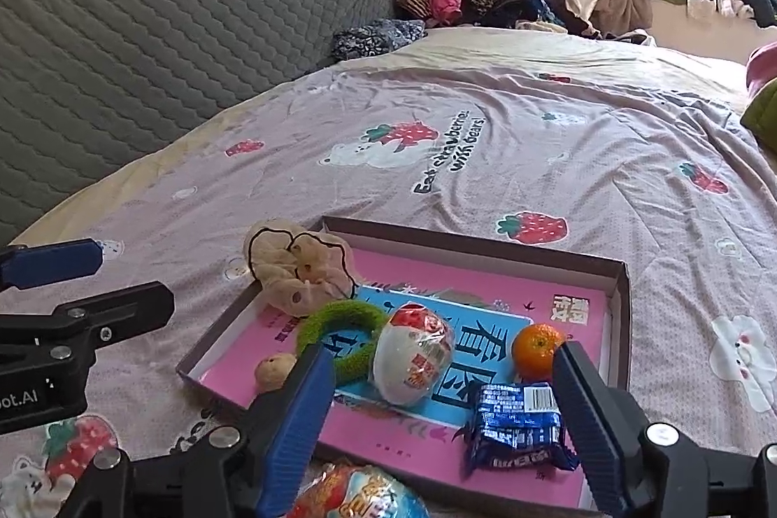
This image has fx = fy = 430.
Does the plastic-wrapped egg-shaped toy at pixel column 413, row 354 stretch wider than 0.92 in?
yes

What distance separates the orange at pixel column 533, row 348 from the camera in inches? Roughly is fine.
11 in

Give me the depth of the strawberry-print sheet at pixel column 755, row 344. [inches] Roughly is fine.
11 in

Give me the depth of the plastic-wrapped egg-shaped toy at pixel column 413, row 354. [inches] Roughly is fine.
10 in

